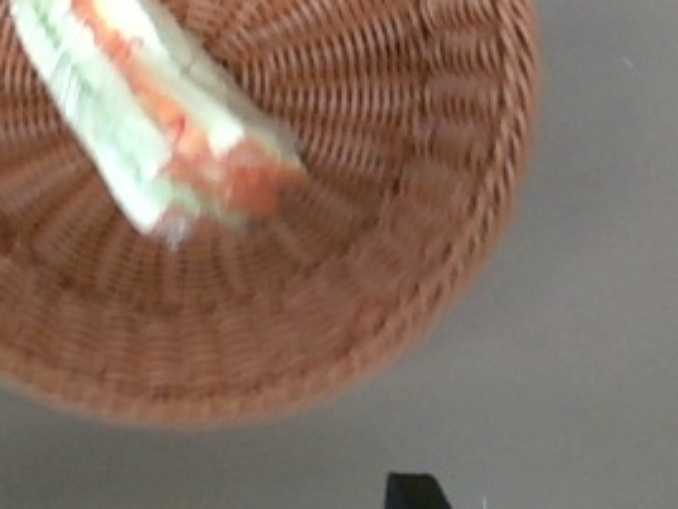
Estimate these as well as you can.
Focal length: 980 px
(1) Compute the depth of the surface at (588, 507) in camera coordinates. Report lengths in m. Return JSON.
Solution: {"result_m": 0.544}
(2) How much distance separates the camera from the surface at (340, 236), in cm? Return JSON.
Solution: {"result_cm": 45.7}
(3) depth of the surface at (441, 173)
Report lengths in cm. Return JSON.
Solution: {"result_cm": 43.3}
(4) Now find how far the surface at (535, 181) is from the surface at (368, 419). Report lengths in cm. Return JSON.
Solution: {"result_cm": 14.5}
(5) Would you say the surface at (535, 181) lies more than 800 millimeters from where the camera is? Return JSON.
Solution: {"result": false}
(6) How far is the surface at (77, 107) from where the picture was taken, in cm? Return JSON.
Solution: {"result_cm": 35.0}
